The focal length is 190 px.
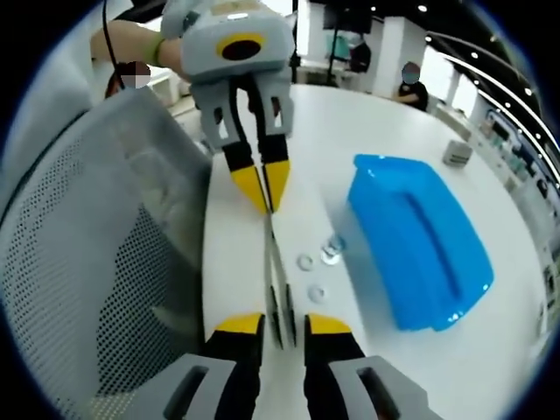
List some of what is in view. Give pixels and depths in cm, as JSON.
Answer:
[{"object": "blue container", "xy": [420, 241], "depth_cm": 16.7}, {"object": "tweezers", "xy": [273, 263], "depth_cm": 15.3}, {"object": "white table", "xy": [232, 254], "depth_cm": 15.6}]

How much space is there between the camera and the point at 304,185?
21.1cm

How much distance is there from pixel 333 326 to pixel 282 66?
0.18m

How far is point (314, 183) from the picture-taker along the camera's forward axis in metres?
0.21

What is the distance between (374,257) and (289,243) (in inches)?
3.21

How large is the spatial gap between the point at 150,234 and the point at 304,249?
0.16m

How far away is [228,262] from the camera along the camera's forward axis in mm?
151

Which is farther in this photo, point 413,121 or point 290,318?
point 413,121

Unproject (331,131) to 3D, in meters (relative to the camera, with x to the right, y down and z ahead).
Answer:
(0.090, -0.168, 0.306)

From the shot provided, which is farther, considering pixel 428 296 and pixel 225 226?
pixel 225 226

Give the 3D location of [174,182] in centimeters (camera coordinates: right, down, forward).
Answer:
(-12.9, -4.9, 19.3)

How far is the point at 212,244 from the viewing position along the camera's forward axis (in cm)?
16.0

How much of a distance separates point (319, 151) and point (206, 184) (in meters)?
0.17

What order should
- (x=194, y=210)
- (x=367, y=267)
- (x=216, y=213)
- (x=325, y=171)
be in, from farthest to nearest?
1. (x=325, y=171)
2. (x=194, y=210)
3. (x=216, y=213)
4. (x=367, y=267)

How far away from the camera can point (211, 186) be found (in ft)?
0.67

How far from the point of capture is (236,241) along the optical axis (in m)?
0.16

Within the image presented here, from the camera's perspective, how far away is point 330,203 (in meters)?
0.20

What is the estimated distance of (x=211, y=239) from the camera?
16.4 centimetres
